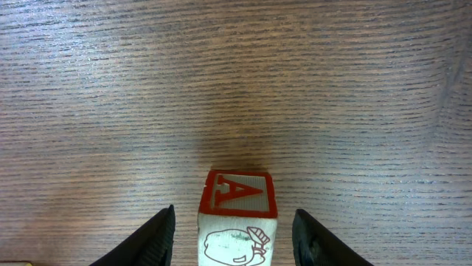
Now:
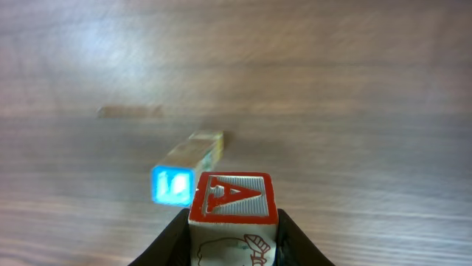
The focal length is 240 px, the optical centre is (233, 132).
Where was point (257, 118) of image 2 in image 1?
[84, 243]
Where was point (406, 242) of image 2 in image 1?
out of view
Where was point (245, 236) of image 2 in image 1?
moved
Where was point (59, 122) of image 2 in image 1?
out of view
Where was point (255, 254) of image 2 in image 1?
moved
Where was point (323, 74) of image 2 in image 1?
[189, 164]
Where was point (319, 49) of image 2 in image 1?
[167, 113]
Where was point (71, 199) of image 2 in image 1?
out of view
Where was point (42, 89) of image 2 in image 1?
out of view
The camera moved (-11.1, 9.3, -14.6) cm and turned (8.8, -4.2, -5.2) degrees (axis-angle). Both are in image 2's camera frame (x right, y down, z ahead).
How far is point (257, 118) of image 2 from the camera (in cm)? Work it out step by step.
In image 1: (84, 243)
Lens distortion: small
Corrected for the turn = (84, 243) rotated by (-8.8, 4.2, 5.2) degrees = (85, 271)
Shift in x = 85 − 257 = -172 px
Pixels from centre = 85 − 233 = -148 px
Depth = (focal length × move right − pixels from centre × move ahead) / shift = (240 × (-11.1) − (-148) × (-14.6)) / (-172) = (-2664 − 2160.8) / (-172) = -4824.8 / (-172) = 28.1 cm
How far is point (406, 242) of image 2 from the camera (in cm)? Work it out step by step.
In image 1: out of view, so can't triangulate
Estimated depth ≈ 29.1 cm
